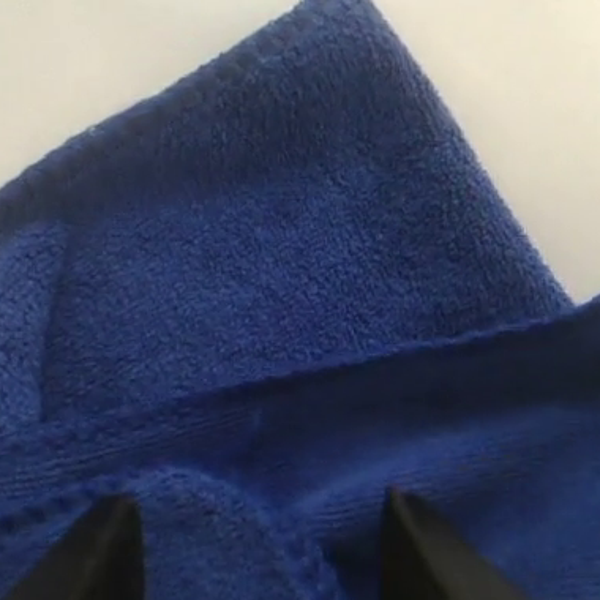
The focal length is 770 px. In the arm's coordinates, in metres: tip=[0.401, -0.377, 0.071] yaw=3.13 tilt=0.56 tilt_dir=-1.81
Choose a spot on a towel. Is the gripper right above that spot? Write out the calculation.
Towel: pixel (267, 285)
Spot straight below the gripper: (224, 534)
Error right in the image ≈ 0.008 m
Error up in the image ≈ 0.052 m
Image right, in the arm's axes = (cos(yaw), sin(yaw)) = (cos(3.13), sin(3.13)) = (-1.000, 0.012)
Image up, in the arm's axes = (-sin(yaw), cos(yaw)) = (-0.012, -1.000)
Move = error right × image right + error up × image up = 0.008 × (-1.000, 0.012) + 0.052 × (-0.012, -1.000) = (-0.009, -0.052) m
Goal = tip + move = (0.401, -0.377) + (-0.009, -0.052) = (0.392, -0.429) m
Length of the move = √((-0.009)² + (-0.052)²) = 0.053 m
Lined up (within 0.02 m)? 0.053 ≥ 0.02, so no
